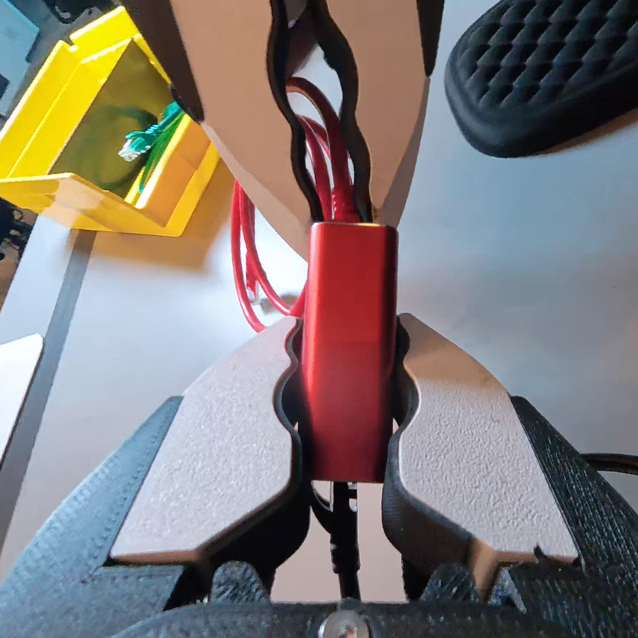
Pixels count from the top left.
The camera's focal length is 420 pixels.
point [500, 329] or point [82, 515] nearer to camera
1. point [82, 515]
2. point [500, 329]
1
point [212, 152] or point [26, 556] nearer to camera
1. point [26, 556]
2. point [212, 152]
1
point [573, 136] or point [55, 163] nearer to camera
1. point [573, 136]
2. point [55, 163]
1
